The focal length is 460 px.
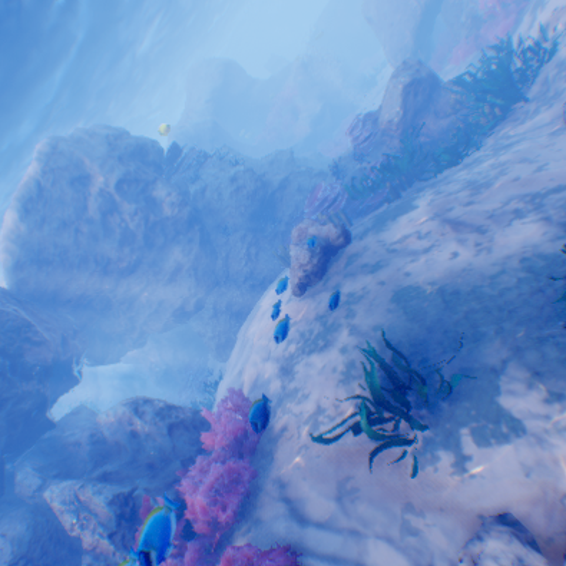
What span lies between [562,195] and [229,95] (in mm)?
29286

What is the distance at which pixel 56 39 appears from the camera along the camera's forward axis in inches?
677

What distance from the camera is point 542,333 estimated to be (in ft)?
20.0

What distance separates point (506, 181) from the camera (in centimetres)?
892

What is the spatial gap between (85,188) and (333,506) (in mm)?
12616

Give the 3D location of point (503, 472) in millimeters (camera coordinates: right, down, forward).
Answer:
(2508, 2180, 5373)

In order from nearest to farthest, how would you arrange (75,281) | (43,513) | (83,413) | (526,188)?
(526,188), (43,513), (83,413), (75,281)

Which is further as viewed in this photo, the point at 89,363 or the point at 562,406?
the point at 89,363

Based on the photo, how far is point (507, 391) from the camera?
5.87 meters

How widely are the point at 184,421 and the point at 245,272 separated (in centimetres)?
713

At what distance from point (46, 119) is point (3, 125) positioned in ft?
13.4

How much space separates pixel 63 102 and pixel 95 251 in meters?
11.9

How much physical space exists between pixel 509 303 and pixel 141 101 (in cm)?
3803

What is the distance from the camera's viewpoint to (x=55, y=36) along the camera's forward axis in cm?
1694

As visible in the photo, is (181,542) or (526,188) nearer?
(181,542)

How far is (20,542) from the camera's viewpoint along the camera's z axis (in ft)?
27.4

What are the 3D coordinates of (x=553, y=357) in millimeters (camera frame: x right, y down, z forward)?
(3288, 925, 5826)

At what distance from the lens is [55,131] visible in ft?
77.7

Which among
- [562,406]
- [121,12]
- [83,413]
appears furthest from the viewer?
[121,12]

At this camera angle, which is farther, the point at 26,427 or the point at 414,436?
the point at 26,427

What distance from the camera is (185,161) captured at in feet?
58.9

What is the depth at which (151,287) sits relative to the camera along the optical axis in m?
15.8

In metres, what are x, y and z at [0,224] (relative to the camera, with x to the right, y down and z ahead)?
(-16.38, -3.37, 25.56)
